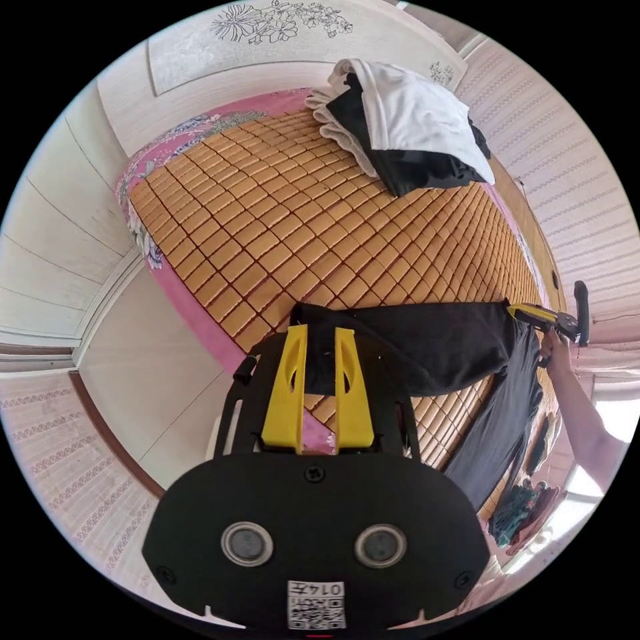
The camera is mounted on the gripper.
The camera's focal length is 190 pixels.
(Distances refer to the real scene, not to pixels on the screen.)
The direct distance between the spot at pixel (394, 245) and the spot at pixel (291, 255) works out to 167 millimeters.
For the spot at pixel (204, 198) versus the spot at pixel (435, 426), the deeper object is the spot at pixel (435, 426).
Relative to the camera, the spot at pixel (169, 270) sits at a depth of 198 millimeters.
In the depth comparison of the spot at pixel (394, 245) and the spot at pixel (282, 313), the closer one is the spot at pixel (282, 313).
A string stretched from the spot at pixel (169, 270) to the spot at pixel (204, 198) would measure 120 millimeters.
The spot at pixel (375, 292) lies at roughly 259 millimeters from the camera.
